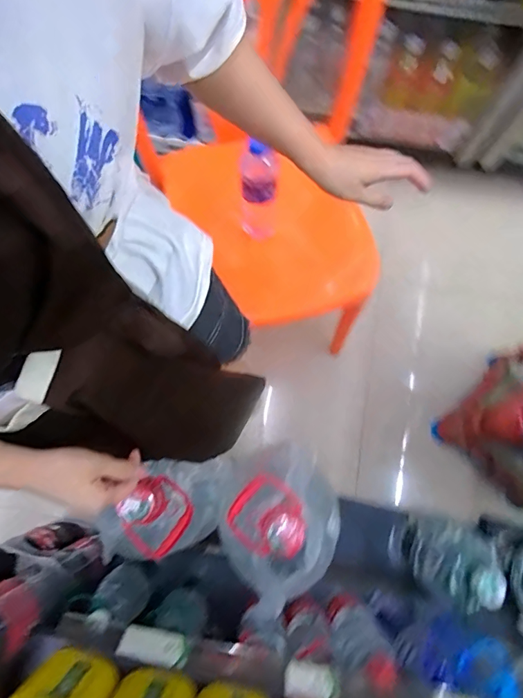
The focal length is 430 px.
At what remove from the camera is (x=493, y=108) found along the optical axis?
1050 millimetres

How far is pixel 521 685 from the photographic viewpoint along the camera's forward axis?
67.1 centimetres

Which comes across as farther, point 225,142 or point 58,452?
point 225,142

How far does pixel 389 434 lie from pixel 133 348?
0.925 metres

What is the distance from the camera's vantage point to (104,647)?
23.22 inches

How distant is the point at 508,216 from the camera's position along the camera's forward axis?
4.264 ft

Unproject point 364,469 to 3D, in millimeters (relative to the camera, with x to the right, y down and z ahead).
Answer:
(264, 308, 1114)

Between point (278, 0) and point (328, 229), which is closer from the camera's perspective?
point (278, 0)

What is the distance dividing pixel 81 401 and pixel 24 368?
0.176 feet

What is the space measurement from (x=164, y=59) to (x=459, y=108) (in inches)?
40.74

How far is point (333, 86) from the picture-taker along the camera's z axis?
108.6 centimetres

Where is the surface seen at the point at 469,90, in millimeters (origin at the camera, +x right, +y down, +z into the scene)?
(497, -620, 1041)

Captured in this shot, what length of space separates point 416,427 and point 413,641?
53.3 centimetres

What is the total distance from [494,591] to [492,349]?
2.020 ft

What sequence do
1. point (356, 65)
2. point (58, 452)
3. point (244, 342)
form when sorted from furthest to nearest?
point (356, 65)
point (244, 342)
point (58, 452)

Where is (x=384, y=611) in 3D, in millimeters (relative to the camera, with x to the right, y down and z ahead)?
(238, 507, 844)

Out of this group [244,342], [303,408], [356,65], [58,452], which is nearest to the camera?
[58,452]

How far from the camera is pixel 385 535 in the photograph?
3.529 ft

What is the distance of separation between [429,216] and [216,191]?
34.01 inches

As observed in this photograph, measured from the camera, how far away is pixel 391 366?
120.3 centimetres

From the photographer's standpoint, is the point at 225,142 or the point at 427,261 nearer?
the point at 225,142

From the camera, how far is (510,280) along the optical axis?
50.20 inches

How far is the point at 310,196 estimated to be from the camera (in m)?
0.781
